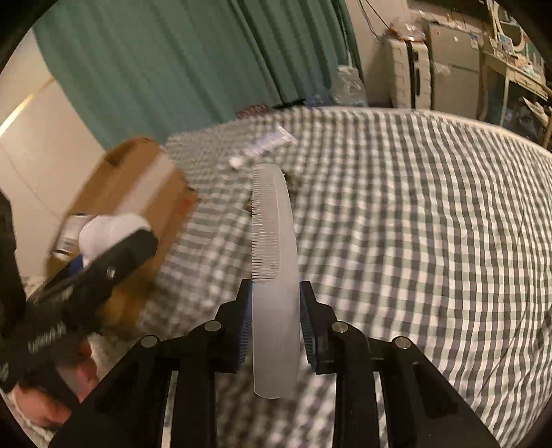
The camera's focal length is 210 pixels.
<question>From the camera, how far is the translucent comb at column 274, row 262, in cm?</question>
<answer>It's roughly 12.6 cm from the lens.</answer>
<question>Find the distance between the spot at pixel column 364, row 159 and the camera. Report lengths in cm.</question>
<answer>26.5 cm, roughly.</answer>
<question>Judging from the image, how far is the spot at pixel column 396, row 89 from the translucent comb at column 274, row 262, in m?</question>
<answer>Approximately 1.555 m.</answer>
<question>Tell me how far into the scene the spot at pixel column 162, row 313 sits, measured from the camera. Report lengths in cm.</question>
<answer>It's about 24.5 cm away.</answer>
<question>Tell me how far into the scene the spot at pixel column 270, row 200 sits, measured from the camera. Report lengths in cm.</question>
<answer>15.1 cm from the camera.</answer>
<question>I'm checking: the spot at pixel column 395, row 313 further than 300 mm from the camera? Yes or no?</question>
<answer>No</answer>
